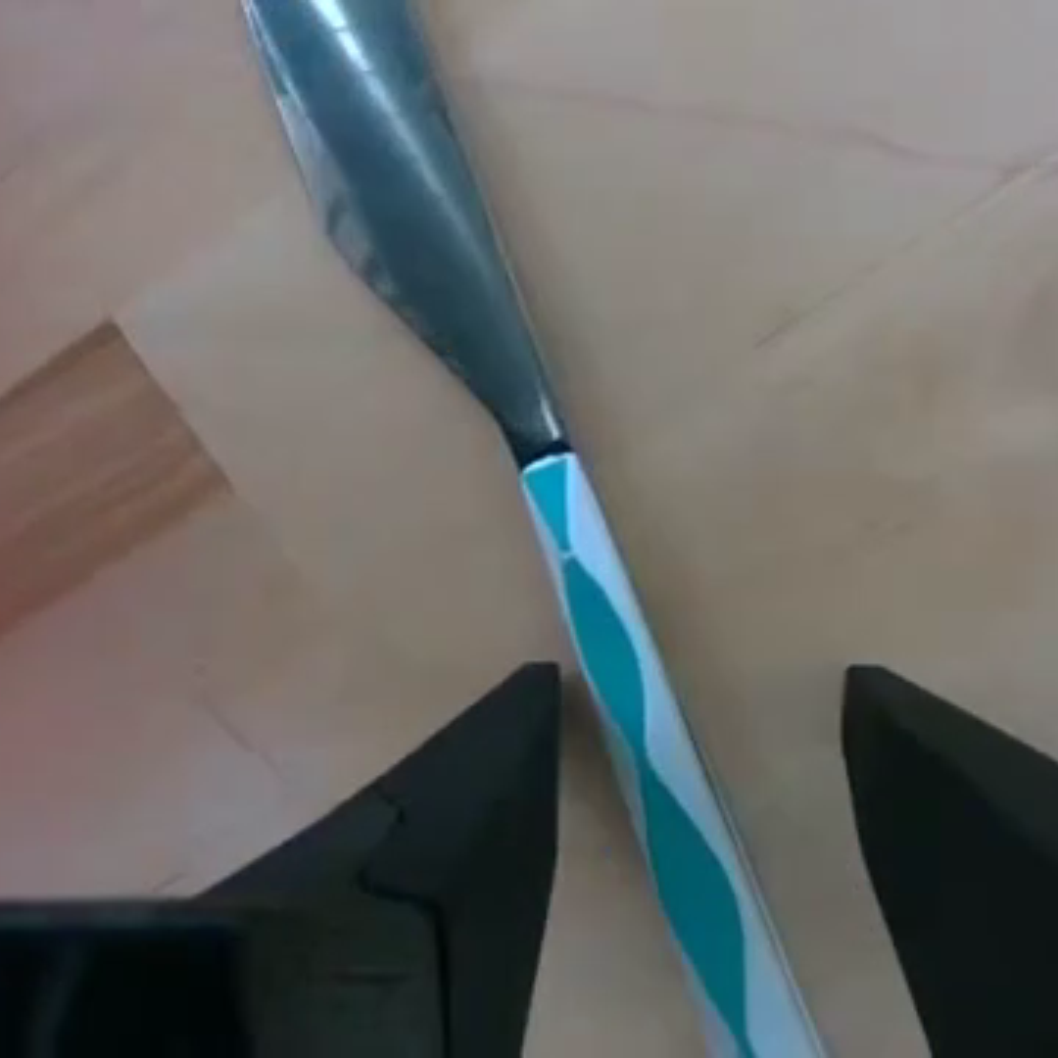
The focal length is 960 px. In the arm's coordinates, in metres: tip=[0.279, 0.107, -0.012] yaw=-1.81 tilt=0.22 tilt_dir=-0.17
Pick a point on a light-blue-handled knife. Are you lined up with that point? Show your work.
Light-blue-handled knife: pixel (392, 180)
Where the gripper would land: (707, 704)
Error right in the picture: about -0.034 m
Error up in the picture: about 0.058 m
Picture right, in the arm's axes = (cos(yaw), sin(yaw)) = (cos(-1.81), sin(-1.81)) = (-0.237, -0.972)
Picture up, in the arm's axes = (-sin(yaw), cos(yaw)) = (0.972, -0.237)
Move = error right * picture right + error up * picture up = -0.034 * (-0.237, -0.972) + 0.058 * (0.972, -0.237) = (0.064, 0.019) m
Goal = tip + move = (0.279, 0.107) + (0.064, 0.019) = (0.343, 0.126) m
Length of the move = sqrt(0.064^2 + 0.019^2) = 0.067 m
Lined up (within 0.02 m)? 0.067 >= 0.02, so no
